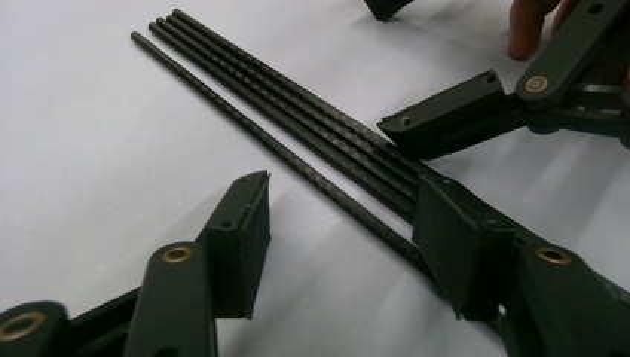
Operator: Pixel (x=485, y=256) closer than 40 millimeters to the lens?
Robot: nope
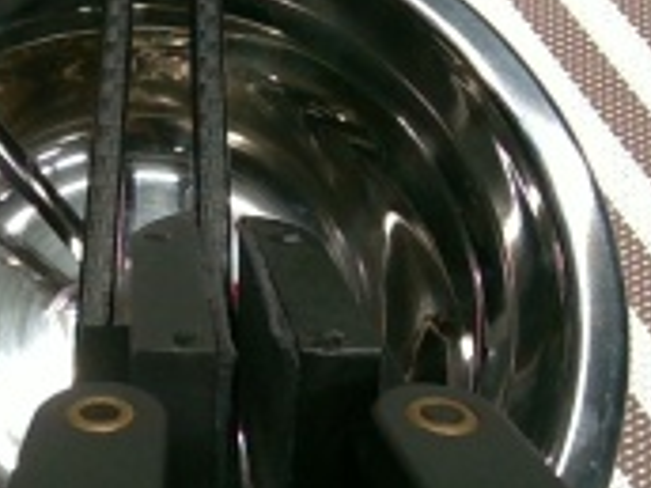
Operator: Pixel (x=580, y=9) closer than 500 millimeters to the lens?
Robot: yep
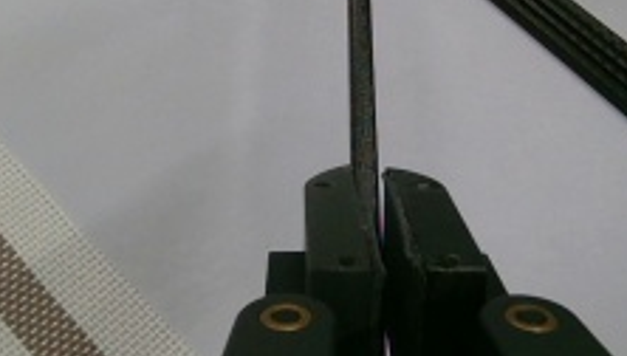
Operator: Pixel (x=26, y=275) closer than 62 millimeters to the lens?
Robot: nope
